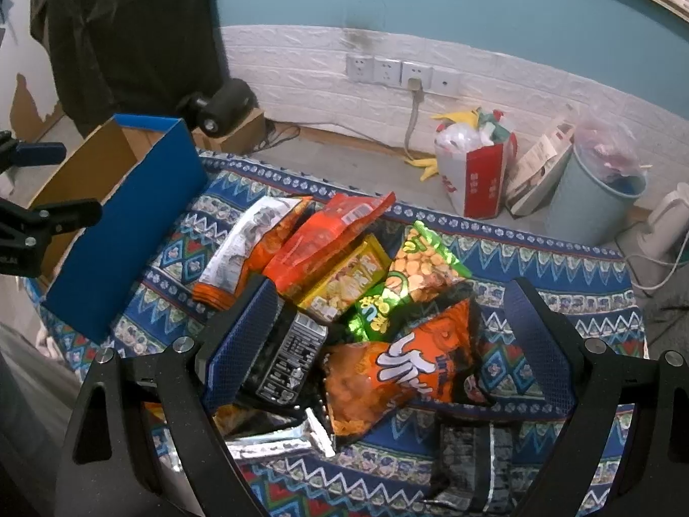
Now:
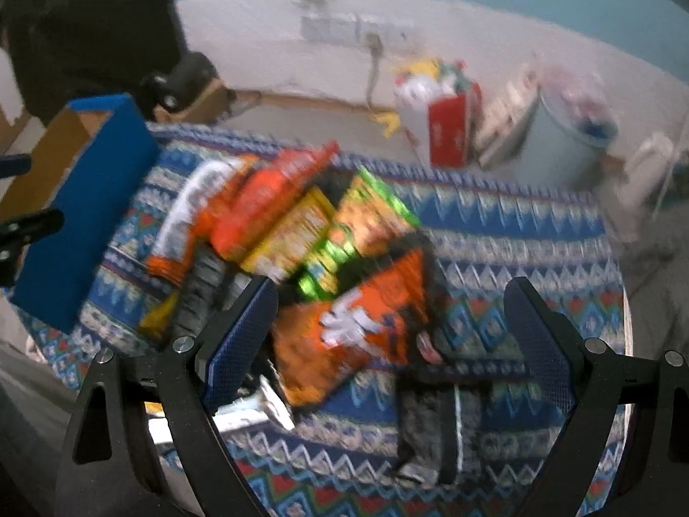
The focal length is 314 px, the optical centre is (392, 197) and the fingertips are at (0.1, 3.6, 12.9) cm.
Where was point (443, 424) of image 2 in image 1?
[478, 457]
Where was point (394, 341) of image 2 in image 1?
[442, 382]
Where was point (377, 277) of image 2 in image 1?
[429, 323]
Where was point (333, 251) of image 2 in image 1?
[388, 296]
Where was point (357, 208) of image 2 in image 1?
[412, 257]
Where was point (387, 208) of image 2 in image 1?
[439, 258]
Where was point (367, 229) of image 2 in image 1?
[421, 277]
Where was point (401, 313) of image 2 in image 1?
[452, 357]
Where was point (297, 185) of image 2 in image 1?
[355, 231]
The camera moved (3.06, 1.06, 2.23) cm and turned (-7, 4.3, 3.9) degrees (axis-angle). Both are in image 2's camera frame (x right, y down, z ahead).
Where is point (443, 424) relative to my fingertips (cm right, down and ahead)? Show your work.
In image 1: (478, 457)
Lens distortion: too large to triangulate
Depth: about 19.4 cm
Right of the camera: about 4.0 cm
Down from the camera: about 17.6 cm
From the fingertips = (right, down, depth) - fingertips = (4.0, 17.6, 19.4) - (0.1, 3.6, 12.9) = (3.9, 14.0, 6.5) cm
Between the fingers? no
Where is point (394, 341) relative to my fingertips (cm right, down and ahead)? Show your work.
In image 1: (442, 382)
Lens distortion: too large to triangulate
Depth: about 20.7 cm
Right of the camera: about 0.1 cm
Down from the camera: about 10.3 cm
From the fingertips = (right, down, depth) - fingertips = (0.1, 10.3, 20.7) - (0.1, 3.6, 12.9) = (0.0, 6.7, 7.8) cm
Between the fingers? no
